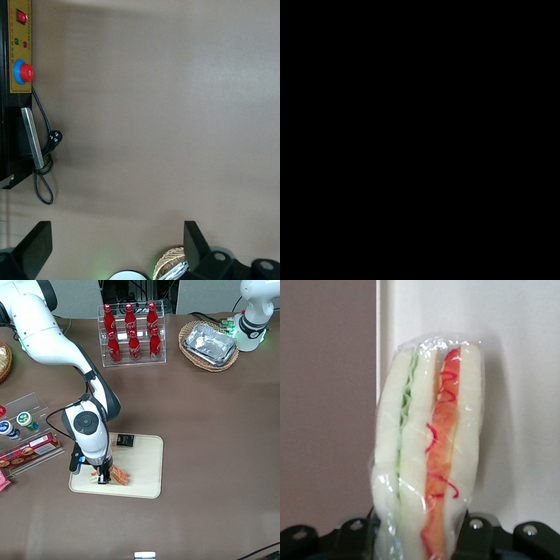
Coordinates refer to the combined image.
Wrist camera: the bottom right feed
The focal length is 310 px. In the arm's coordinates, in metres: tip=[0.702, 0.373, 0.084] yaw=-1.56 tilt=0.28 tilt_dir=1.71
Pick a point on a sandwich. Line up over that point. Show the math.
Sandwich: pixel (425, 463)
Going straight down, the gripper lands at: (425, 497)
Offset right in the picture ≈ 0.009 m
Offset up in the picture ≈ 0.028 m
Picture right, in the arm's axes = (cos(yaw), sin(yaw)) = (cos(-1.56), sin(-1.56)) = (0.011, -1.000)
Picture up, in the arm's axes = (-sin(yaw), cos(yaw)) = (1.000, 0.011)
Move = offset right × picture right + offset up × picture up = 0.009 × (0.011, -1.000) + 0.028 × (1.000, 0.011) = (0.028, -0.009) m
New position = tip + move = (0.702, 0.373) + (0.028, -0.009) = (0.730, 0.364) m
Length of the move = √(0.028² + (-0.009)²) = 0.029 m
Already lined up (within 0.02 m)? 0.029 ≥ 0.02, so no
